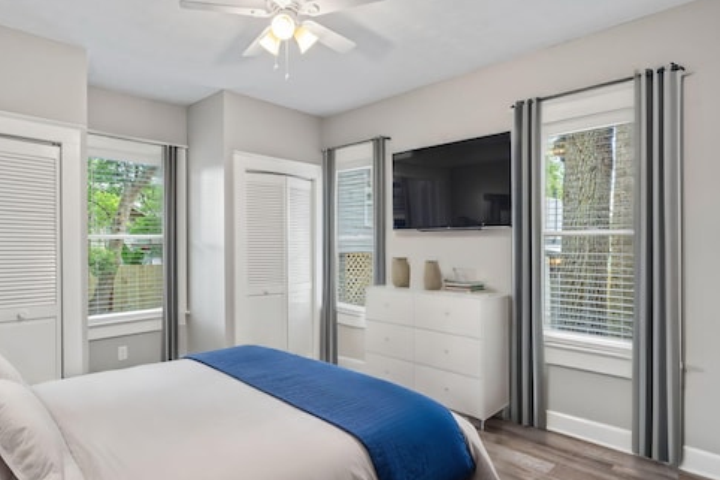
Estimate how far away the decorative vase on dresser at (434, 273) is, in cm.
369.1
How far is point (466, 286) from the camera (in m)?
3.508
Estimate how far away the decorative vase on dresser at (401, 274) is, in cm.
392.8
